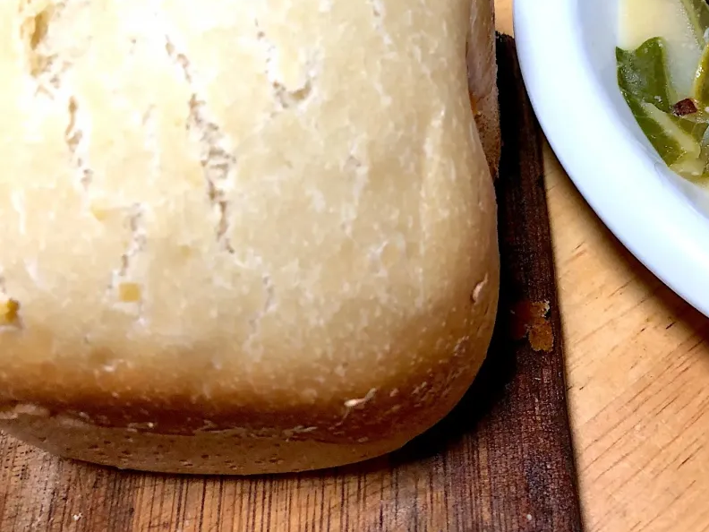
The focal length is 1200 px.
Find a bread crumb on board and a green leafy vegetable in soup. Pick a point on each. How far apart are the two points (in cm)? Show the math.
Bread crumb on board: at (533, 324), depth ≈ 32.6 cm
Green leafy vegetable in soup: at (664, 113), depth ≈ 36.1 cm
Gap in the image plane ≈ 7.1 cm
Depth gap = 36.1 - 32.6 = 3.5 cm
Total distance = √(gap in the image plane² + depth gap²) = √(7.1² + 3.5²) = 7.9 cm
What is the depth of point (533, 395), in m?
0.315
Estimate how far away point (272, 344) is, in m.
0.270
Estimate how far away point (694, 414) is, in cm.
32.5
